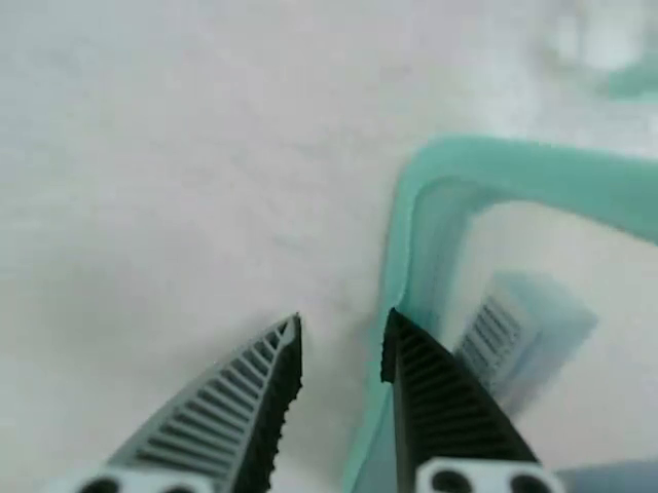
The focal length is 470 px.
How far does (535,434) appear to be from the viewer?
0.167 metres

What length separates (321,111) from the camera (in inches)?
4.55

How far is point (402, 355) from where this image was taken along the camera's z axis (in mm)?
111

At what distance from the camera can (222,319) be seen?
0.140m

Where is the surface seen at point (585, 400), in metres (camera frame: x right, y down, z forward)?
(0.091, 0.054, 0.160)

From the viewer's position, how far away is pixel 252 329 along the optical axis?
142 mm

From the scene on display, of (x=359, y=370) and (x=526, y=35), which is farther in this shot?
(x=359, y=370)

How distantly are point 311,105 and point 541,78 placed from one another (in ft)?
0.182

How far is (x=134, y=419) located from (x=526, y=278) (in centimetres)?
13.3

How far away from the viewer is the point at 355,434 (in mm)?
164

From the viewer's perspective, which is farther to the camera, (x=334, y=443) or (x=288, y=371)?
(x=334, y=443)

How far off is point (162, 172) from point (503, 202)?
3.54 inches

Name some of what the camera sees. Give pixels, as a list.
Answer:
- striped label (504, 323)

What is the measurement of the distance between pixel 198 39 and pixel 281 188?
0.131 ft

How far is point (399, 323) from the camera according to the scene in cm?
12.5

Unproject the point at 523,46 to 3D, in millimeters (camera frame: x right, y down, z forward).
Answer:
(48, -46, 109)

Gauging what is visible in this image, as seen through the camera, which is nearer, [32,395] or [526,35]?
[526,35]

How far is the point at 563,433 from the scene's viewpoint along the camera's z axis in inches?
6.58
